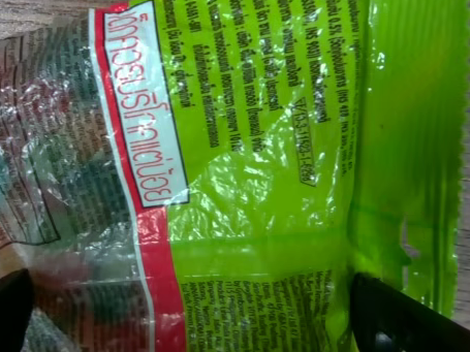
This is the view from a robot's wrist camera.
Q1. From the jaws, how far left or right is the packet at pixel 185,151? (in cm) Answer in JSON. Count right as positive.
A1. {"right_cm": -0.1}

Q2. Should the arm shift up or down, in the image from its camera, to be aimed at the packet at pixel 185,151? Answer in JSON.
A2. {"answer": "up"}

